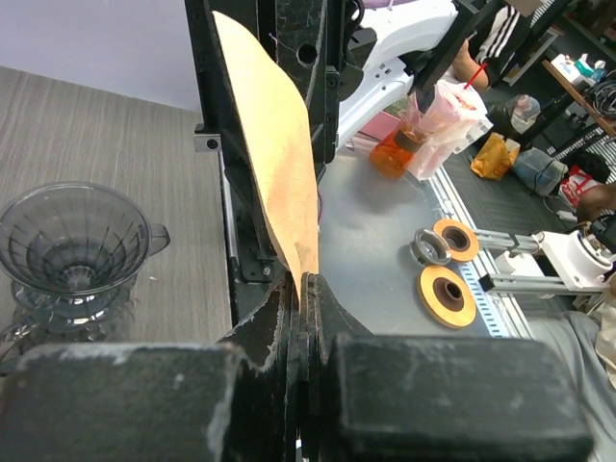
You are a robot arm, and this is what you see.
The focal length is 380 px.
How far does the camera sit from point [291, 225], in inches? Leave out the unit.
5.1
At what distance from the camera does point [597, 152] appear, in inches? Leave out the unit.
121.5
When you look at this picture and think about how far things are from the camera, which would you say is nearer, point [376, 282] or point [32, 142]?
point [32, 142]
